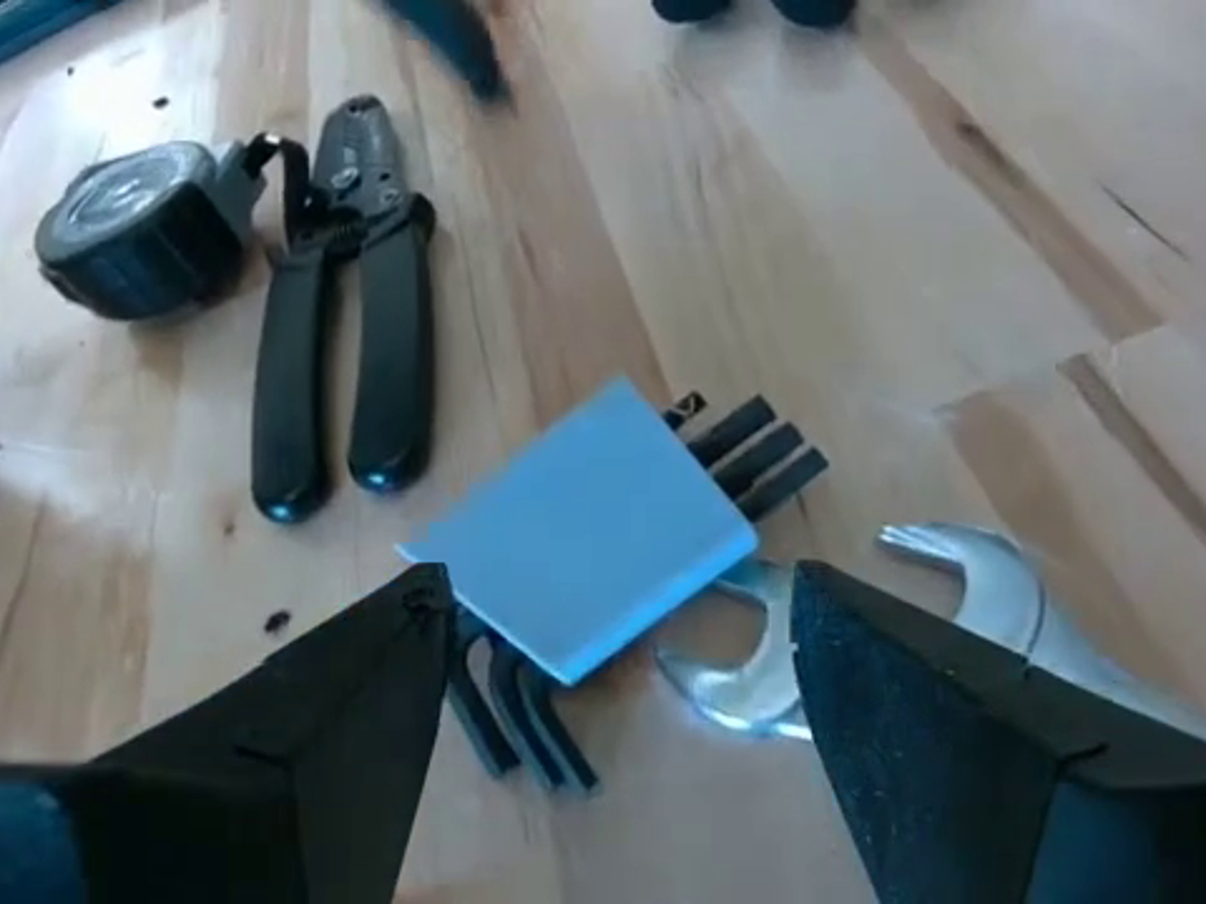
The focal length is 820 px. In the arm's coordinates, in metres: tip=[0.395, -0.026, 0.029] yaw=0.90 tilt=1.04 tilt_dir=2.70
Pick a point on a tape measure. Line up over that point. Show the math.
Tape measure: pixel (131, 224)
Where the gripper would land: (692, 692)
Error right in the picture ≈ -0.136 m
Error up in the picture ≈ 0.140 m
Picture right, in the arm's axes = (cos(yaw), sin(yaw)) = (cos(0.90), sin(0.90)) = (0.622, 0.783)
Picture up, in the arm's axes = (-sin(yaw), cos(yaw)) = (-0.783, 0.622)
Move = error right × picture right + error up × picture up = -0.136 × (0.622, 0.783) + 0.140 × (-0.783, 0.622) = (-0.194, -0.019) m
New position = tip + move = (0.395, -0.026) + (-0.194, -0.019) = (0.201, -0.045) m
Distance to move = √((-0.194)² + (-0.019)²) = 0.195 m
Lined up already (within 0.02 m)? 0.195 ≥ 0.02, so no
